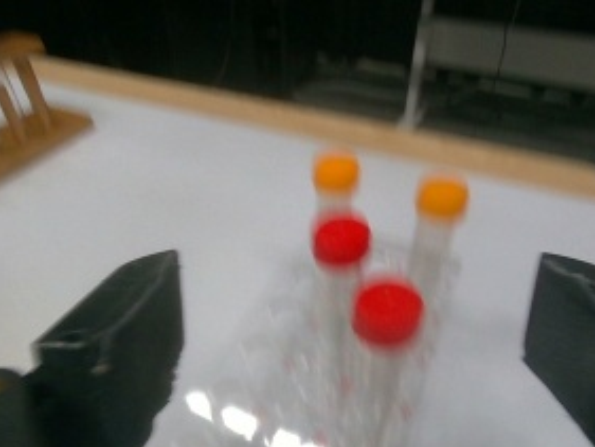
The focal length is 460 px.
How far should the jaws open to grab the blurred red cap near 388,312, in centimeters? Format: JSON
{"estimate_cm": 1.9}
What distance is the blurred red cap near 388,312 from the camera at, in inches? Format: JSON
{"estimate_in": 5.1}
